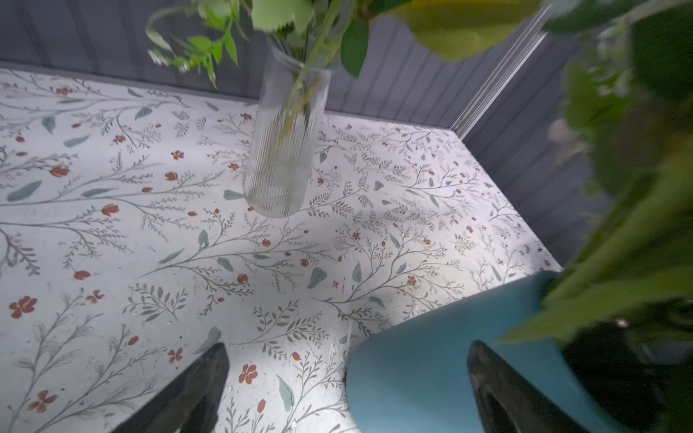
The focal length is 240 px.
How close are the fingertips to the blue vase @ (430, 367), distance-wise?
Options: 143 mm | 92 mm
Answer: 92 mm
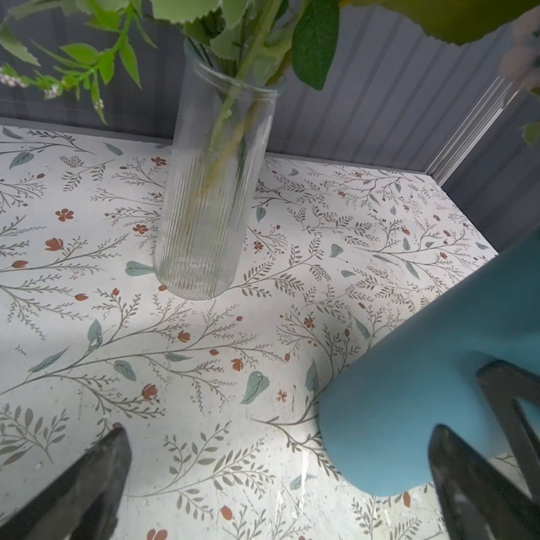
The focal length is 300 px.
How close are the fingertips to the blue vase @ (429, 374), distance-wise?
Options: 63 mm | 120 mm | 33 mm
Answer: 120 mm
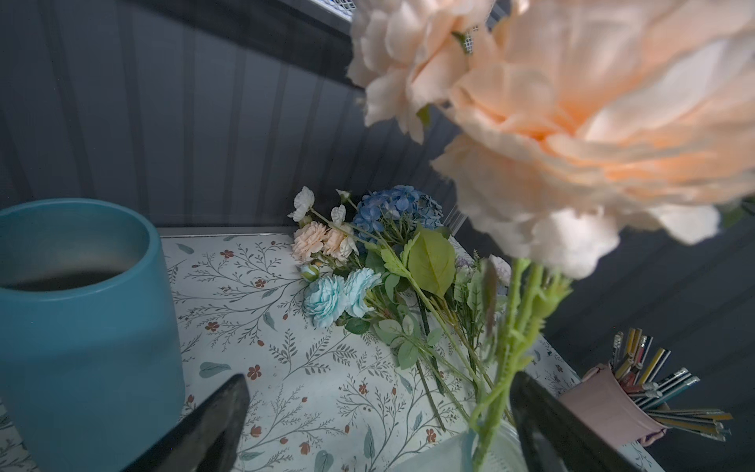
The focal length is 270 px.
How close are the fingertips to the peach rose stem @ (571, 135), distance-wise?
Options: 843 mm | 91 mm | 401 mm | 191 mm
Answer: 91 mm
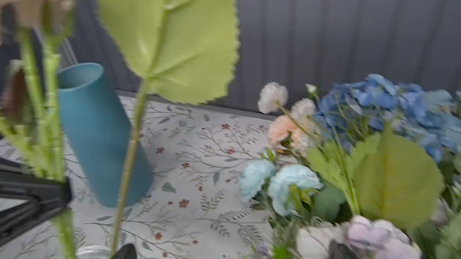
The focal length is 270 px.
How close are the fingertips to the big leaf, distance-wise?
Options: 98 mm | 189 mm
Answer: 98 mm
